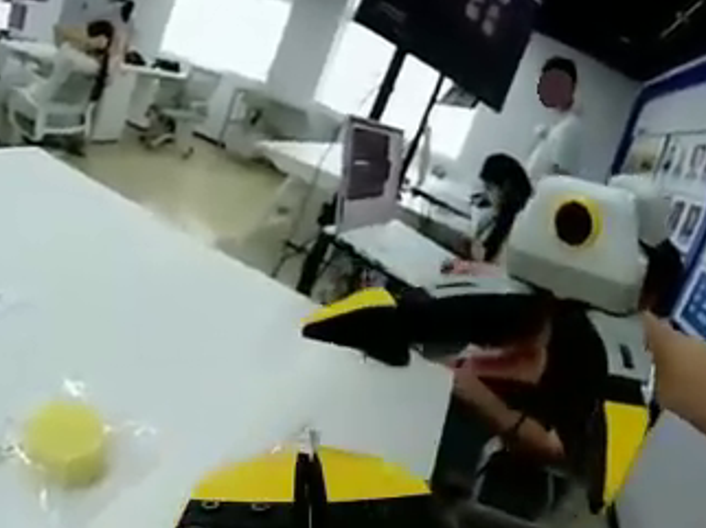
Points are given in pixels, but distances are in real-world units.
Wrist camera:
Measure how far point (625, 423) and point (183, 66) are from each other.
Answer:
17.5 feet
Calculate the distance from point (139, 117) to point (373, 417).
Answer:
15.0 feet
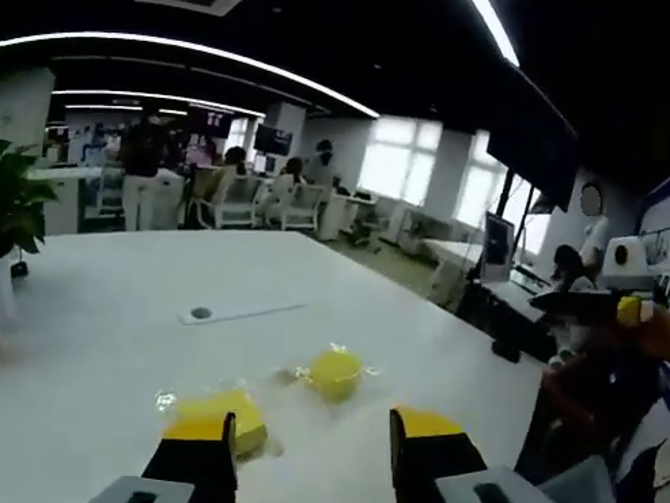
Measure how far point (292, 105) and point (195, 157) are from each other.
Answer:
13.3 feet
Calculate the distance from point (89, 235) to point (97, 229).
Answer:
7.9 feet
